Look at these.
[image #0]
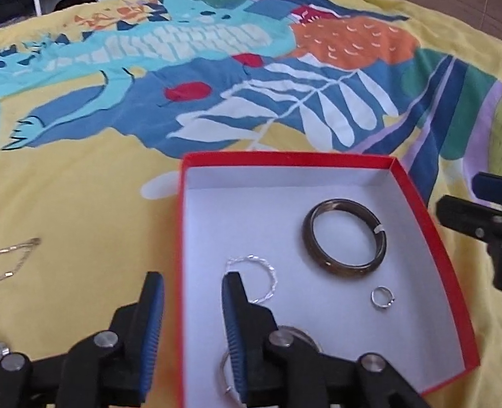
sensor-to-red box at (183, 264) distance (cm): 19
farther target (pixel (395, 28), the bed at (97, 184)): pixel (395, 28)
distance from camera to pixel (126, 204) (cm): 24
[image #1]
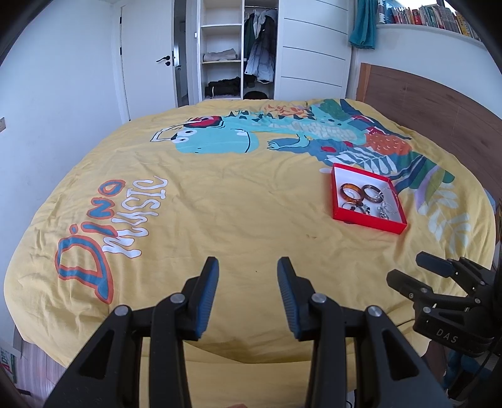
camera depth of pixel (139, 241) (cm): 34
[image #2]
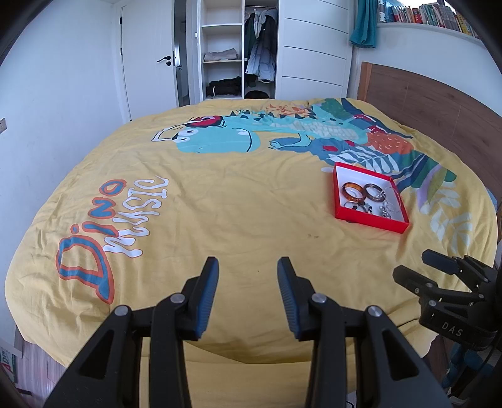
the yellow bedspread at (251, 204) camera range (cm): 44
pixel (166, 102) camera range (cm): 167
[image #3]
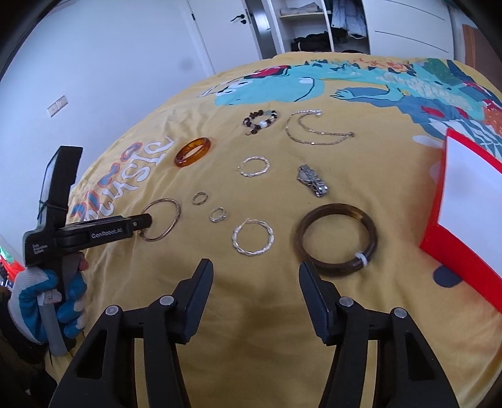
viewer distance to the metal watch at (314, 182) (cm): 20
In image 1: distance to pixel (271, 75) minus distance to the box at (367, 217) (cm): 99
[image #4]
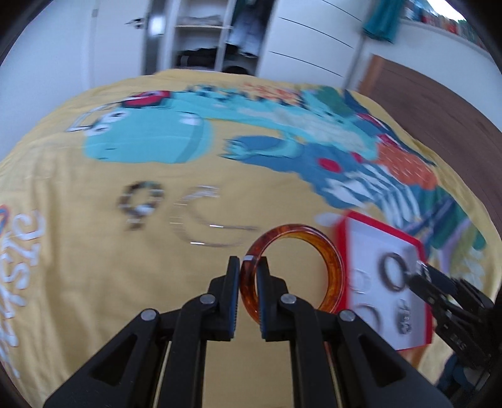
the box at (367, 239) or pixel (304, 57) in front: box at (367, 239)
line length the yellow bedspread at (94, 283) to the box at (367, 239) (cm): 41
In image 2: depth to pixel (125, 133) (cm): 87
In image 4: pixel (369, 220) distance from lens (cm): 27
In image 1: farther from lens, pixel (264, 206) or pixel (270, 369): pixel (264, 206)
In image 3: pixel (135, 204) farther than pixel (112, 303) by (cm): 11
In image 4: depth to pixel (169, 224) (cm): 24
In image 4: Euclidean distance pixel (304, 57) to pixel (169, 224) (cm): 149
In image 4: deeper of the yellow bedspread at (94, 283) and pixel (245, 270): yellow bedspread at (94, 283)
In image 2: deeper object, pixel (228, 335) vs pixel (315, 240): pixel (315, 240)
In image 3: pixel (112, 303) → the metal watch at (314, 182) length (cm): 27
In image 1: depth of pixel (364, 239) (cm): 36
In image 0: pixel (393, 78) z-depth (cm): 42
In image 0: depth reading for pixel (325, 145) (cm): 32
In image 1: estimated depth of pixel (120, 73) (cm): 148
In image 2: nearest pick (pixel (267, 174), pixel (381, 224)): pixel (381, 224)
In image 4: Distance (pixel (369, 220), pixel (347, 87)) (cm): 155
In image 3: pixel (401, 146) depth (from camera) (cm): 20
